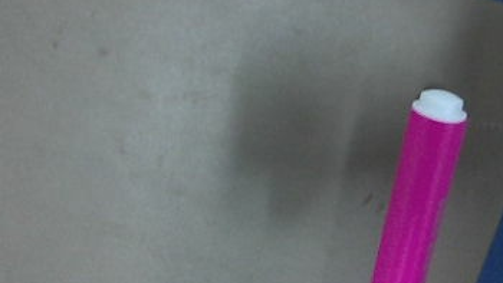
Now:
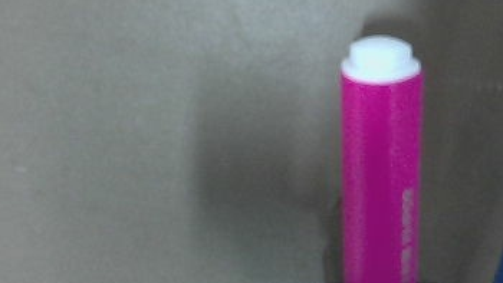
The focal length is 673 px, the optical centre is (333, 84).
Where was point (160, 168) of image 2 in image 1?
[234, 166]
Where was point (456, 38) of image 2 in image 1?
[462, 87]
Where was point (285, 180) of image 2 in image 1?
[326, 183]
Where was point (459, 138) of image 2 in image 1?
[459, 162]
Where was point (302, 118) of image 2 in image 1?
[344, 137]
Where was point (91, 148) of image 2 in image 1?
[184, 146]
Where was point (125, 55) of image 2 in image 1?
[220, 79]
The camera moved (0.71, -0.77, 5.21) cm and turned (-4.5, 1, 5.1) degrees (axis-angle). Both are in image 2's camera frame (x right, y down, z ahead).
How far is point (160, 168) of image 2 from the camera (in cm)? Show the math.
Same point in image 1: (234, 166)
Lens distortion: small
Corrected for the turn = (234, 166) rotated by (4.5, -1, -5.1) degrees = (228, 122)
Parallax in x = 228 − 160 = 68 px
Pixels from centre = 228 − 333 = -105 px
Depth = (focal length × move right − pixels from centre × move ahead) / parallax = (673 × 0.71 − (-105) × 5.21) / 68 = (477.83 − (-547.05)) / 68 = 1024.88 / 68 = 15.1 cm
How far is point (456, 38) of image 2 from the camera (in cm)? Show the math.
Same point in image 1: (462, 87)
Lens distortion: small
Corrected for the turn = (462, 87) rotated by (4.5, -1, -5.1) degrees = (448, 23)
Parallax in y = 23 − 38 = -15 px
Pixels from centre = 23 − 84 = -61 px
Depth = (focal length × move down − pixels from centre × move ahead) / parallax = (673 × (-0.77) − (-61) × 5.21) / (-15) = (-518.21 − (-317.81)) / (-15) = -200.4 / (-15) = 13.4 cm
